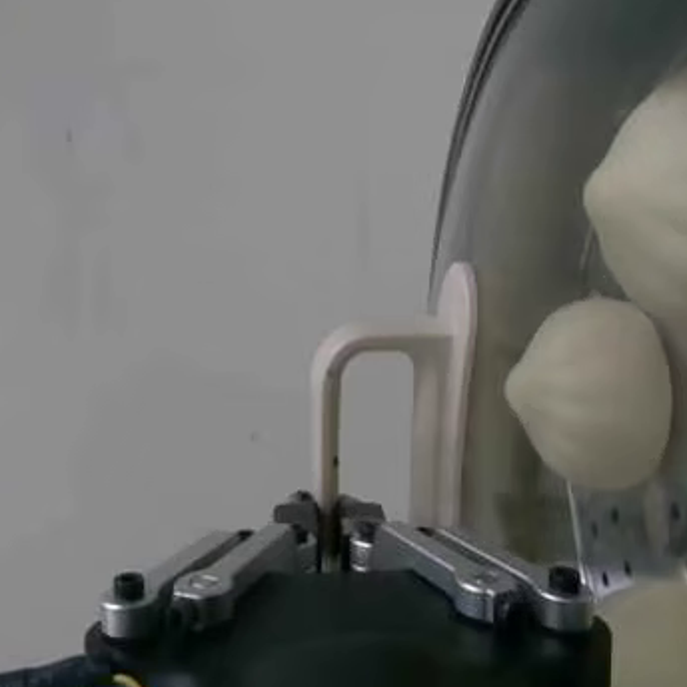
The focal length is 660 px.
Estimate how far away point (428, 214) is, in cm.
47.9
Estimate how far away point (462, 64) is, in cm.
46.4
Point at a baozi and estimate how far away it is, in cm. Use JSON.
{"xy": [590, 380], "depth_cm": 24.2}
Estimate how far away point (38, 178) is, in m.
0.473
